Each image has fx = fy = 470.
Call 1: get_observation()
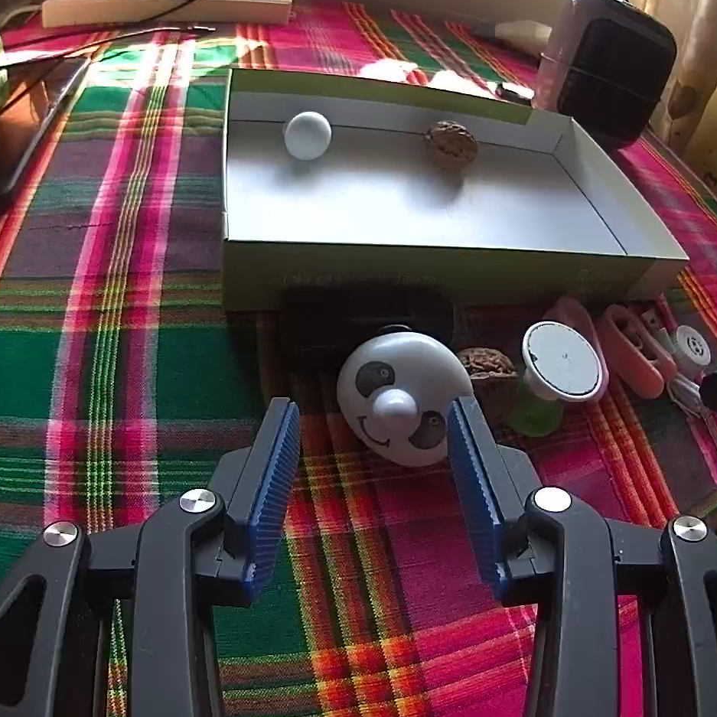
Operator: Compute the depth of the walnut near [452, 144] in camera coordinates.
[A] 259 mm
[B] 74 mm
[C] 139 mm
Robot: [A]
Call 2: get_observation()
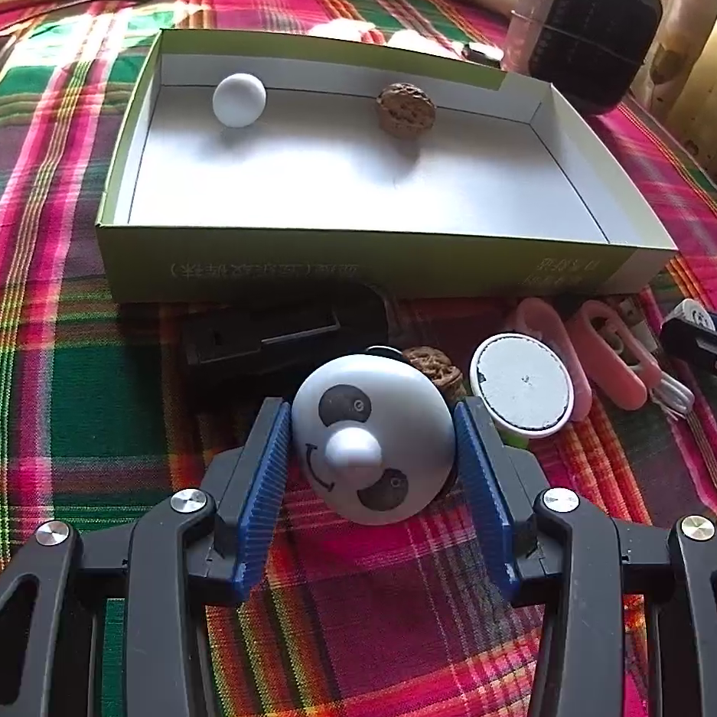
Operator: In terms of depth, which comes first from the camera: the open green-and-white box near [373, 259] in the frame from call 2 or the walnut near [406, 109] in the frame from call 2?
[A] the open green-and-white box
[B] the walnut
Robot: [A]
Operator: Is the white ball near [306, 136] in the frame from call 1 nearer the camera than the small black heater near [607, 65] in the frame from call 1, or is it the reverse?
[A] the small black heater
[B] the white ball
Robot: [B]
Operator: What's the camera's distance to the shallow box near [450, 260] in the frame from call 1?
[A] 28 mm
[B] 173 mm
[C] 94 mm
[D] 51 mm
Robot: [B]
